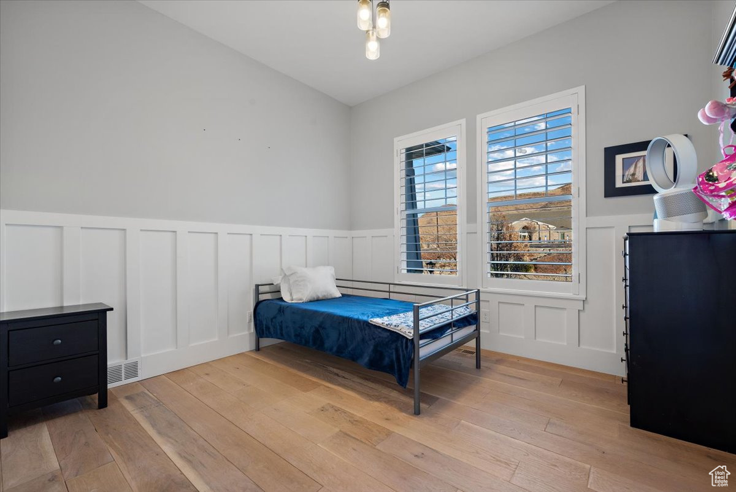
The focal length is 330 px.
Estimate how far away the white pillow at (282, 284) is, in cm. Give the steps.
Edge pixels: (283, 269), (288, 302)
Real span ≈ 31.9 cm
Apparent span = √((288 - 283)² + (302 - 269)²) = 33 px
Distance = focal length × real span / apparent span = 330 × 31.9 / 33 = 319.0 cm
